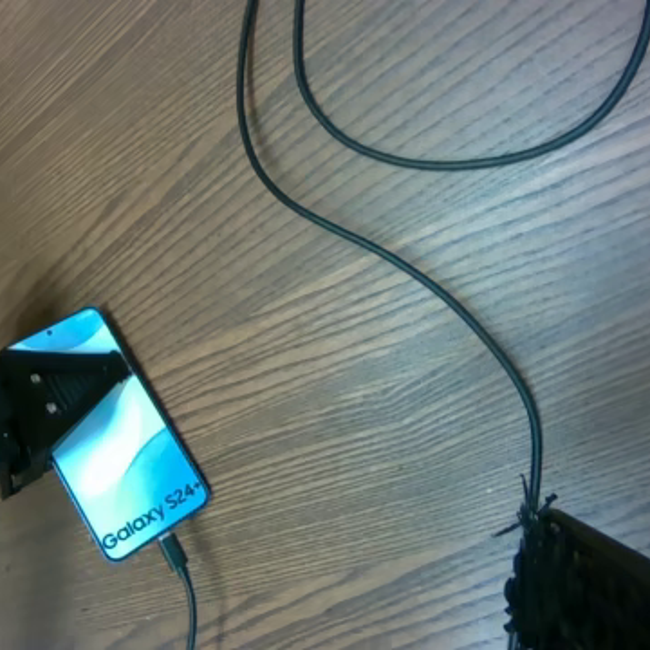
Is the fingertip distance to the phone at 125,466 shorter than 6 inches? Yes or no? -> no
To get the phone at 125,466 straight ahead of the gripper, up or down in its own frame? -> down
